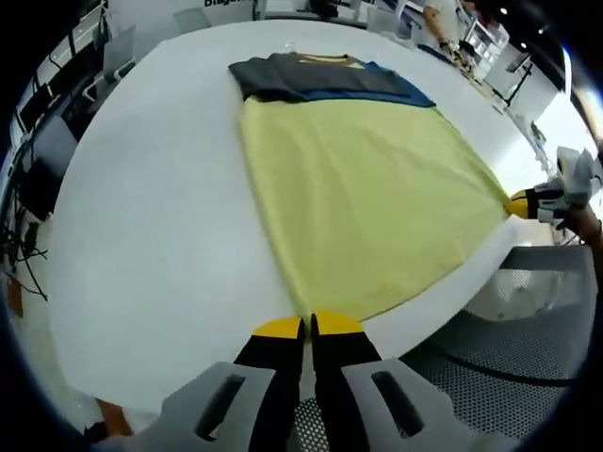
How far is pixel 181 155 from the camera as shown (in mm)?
161

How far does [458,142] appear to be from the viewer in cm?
24.6

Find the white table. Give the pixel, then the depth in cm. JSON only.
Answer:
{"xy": [151, 235], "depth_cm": 12.7}

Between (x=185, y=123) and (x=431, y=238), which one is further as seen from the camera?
(x=185, y=123)

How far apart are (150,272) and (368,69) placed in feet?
1.537

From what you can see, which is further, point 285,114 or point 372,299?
point 285,114

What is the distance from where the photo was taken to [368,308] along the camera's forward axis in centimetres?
13.0

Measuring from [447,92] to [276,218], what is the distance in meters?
0.623

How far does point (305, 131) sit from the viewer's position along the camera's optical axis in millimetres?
188

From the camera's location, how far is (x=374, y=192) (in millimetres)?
169

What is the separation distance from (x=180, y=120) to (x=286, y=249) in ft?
0.674

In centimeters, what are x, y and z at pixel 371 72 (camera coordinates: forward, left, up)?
(28.9, -12.8, 29.7)

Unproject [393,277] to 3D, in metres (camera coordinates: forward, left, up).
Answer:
(0.141, -0.068, -0.040)

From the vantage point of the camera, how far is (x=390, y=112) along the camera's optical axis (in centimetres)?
23.3

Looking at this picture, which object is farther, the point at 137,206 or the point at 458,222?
the point at 458,222

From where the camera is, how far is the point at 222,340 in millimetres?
108

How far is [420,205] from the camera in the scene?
0.565 ft

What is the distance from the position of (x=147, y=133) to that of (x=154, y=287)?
19.2 cm
